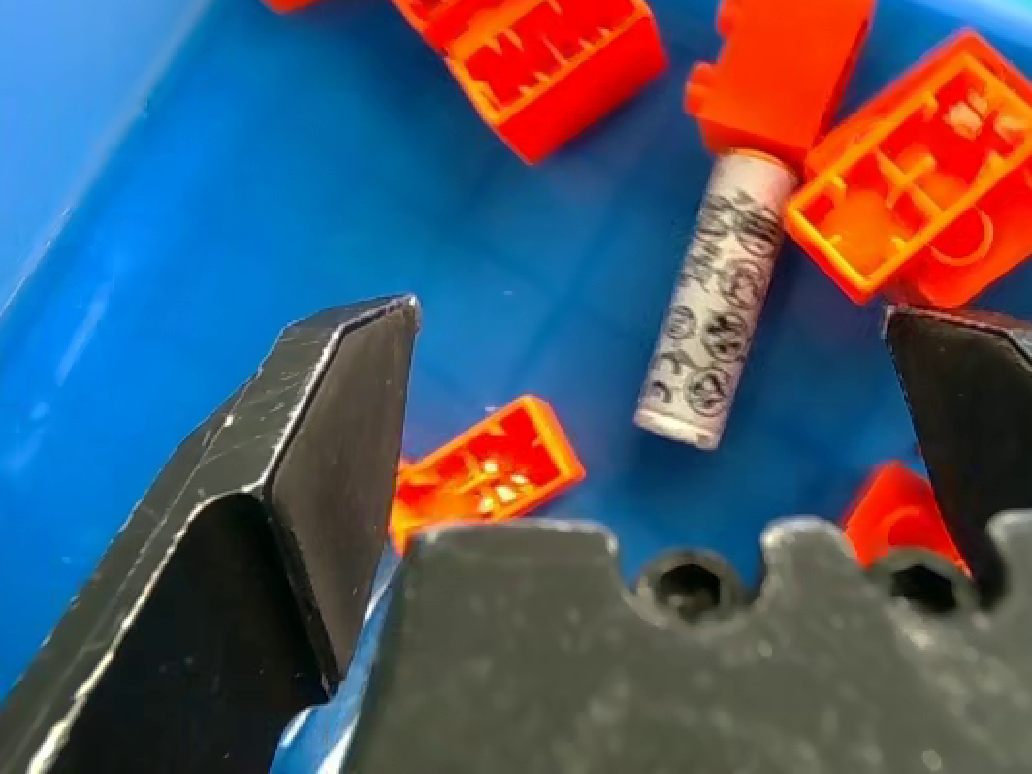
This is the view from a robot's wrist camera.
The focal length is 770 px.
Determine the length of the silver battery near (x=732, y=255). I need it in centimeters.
I'd put the silver battery near (x=732, y=255) at 4.8 cm.
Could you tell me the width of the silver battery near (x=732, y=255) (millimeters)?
Roughly 14 mm.
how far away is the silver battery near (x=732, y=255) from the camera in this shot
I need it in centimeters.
Maybe 12.2 cm.
